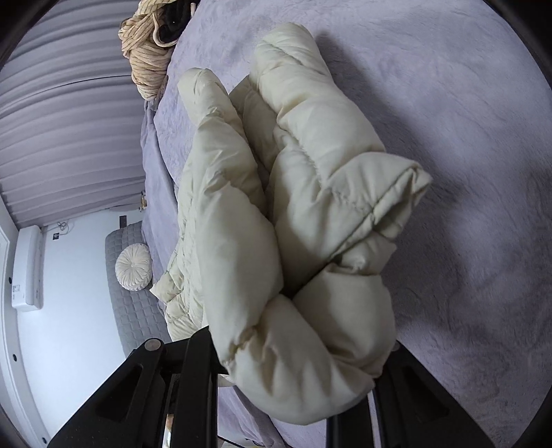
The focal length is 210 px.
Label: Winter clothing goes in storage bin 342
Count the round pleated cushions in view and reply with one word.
One
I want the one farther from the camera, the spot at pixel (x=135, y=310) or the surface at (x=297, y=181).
the spot at pixel (x=135, y=310)
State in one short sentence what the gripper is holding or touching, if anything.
The gripper is touching a cream puffy quilted garment.
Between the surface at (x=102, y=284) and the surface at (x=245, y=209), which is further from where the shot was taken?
the surface at (x=102, y=284)
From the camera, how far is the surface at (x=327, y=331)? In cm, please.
about 5.5 cm
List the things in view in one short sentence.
In view are a cream puffy garment, a greyish-purple bedspread, a round cushion, grey curtains, a beige woven or rope-like item and a black gripper.
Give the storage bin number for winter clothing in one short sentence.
Winter clothing goes in storage bin 342.
